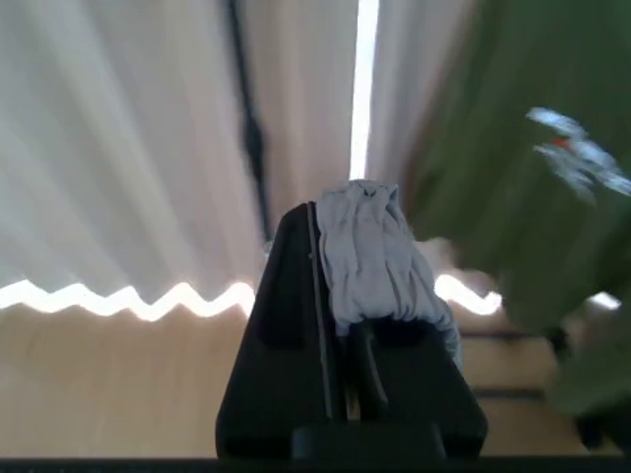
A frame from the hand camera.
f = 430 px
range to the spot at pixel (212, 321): 135cm
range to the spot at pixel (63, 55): 68cm
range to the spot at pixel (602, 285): 65cm
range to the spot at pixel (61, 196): 95cm
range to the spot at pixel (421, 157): 81cm
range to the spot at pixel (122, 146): 83cm
